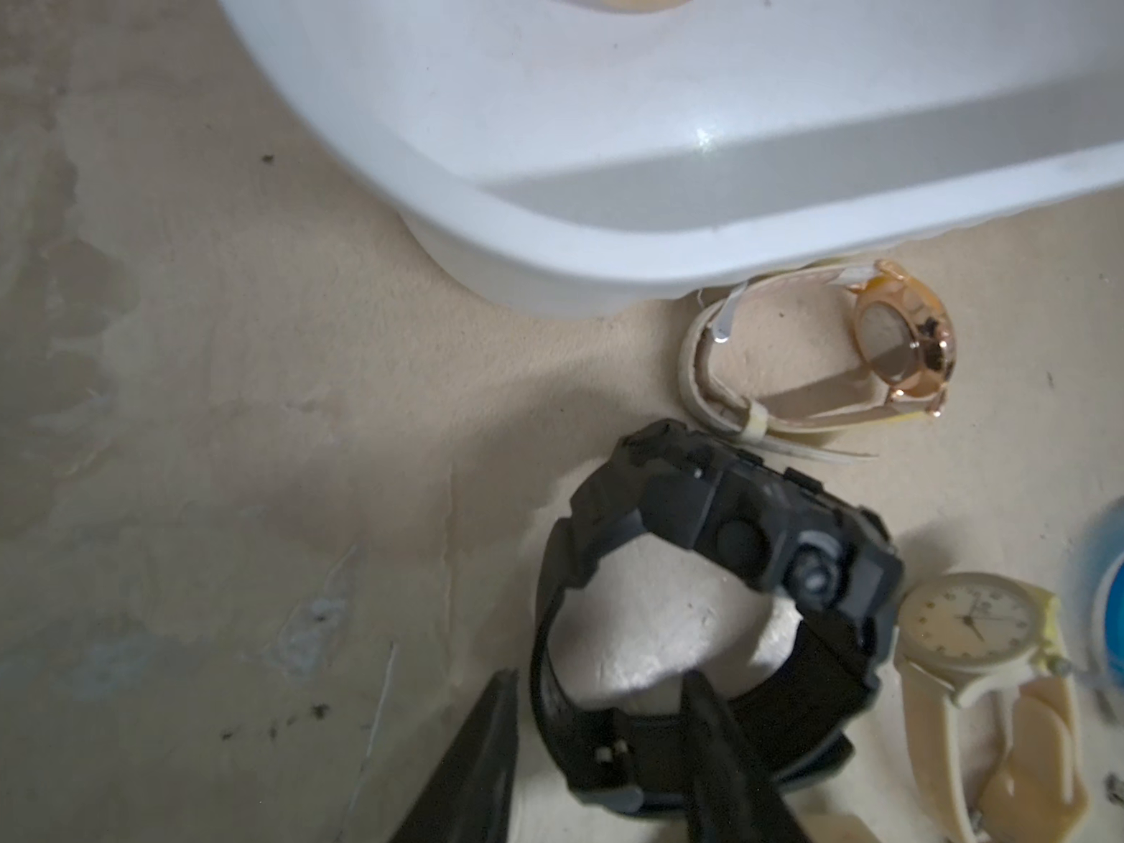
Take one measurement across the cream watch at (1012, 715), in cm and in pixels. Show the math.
Actual size ≈ 4.3 cm
Edges: (906, 729), (1076, 708)
Size in the image = √((1076 - 906)² + (729 - 708)²) = 171 px
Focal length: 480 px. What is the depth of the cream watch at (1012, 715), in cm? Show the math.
Depth = focal length × actual size / size in the image = 480 × 4.3 / 171 = 12.1 cm
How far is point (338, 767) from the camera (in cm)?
10.3
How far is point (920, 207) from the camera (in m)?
0.061
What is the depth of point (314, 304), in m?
0.109
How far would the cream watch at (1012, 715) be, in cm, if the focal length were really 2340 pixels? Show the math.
Depth = focal length × actual size / size in the image = 2340 × 4.3 / 171 = 58.8 cm
